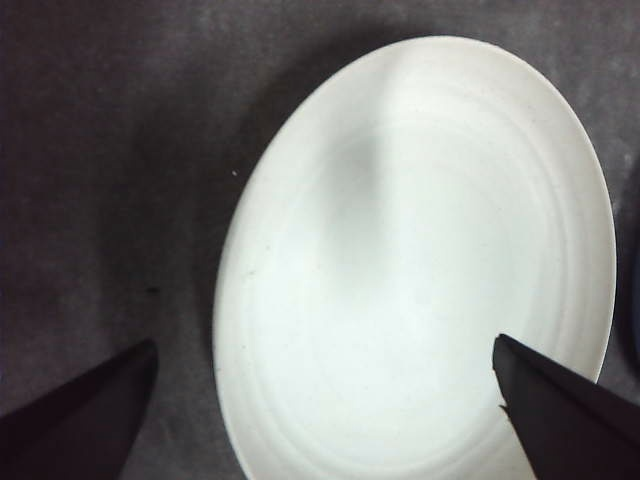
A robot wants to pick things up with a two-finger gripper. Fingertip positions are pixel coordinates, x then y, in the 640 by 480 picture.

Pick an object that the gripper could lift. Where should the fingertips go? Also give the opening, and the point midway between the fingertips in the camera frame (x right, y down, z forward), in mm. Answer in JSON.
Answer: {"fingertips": [[491, 21], [499, 146]], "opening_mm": 55, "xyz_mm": [76, -71, 208]}

